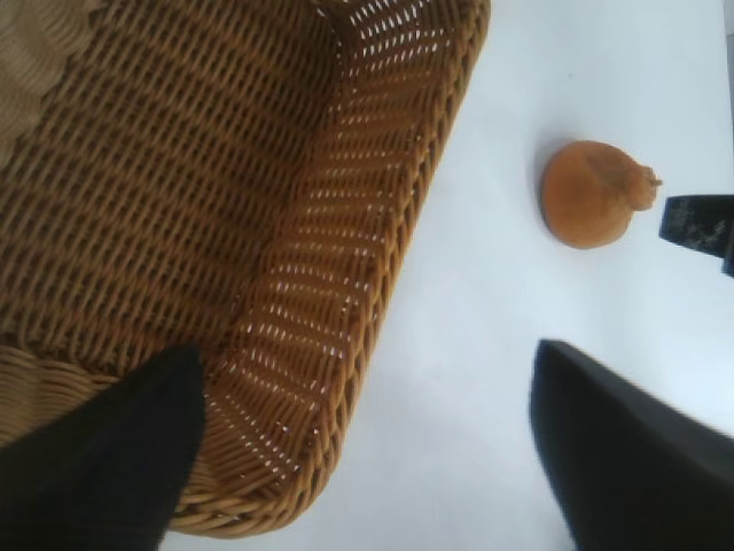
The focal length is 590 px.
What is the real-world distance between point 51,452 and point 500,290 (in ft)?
1.277

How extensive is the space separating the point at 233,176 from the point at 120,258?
0.069 metres

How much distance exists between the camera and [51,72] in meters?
0.251

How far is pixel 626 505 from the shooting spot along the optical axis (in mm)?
85

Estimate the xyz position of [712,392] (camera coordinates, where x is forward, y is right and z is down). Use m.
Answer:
(0.612, 0.347, 0.135)

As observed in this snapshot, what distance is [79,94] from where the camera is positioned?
0.263 metres

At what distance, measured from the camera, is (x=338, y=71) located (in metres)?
0.339

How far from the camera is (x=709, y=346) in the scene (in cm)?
60.9

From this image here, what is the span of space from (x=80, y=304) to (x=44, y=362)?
2.8 cm

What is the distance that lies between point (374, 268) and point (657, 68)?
434 mm

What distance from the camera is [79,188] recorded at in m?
0.265

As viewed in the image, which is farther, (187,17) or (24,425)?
(187,17)

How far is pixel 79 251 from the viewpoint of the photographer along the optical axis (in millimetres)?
264

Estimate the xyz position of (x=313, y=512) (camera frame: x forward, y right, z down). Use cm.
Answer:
(35.2, -3.6, 14.9)

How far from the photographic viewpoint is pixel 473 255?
0.426m

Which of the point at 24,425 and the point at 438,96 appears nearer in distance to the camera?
the point at 24,425

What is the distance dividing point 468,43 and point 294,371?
0.587 feet

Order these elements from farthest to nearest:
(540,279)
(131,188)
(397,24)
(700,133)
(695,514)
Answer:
(700,133)
(540,279)
(397,24)
(131,188)
(695,514)

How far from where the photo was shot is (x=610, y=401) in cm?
9.2

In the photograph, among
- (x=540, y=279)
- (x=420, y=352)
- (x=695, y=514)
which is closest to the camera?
(x=695, y=514)

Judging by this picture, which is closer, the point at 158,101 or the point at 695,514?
the point at 695,514

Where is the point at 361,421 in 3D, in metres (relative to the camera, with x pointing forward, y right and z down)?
(0.373, -0.008, 0.102)

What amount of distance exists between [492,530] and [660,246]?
30.4cm
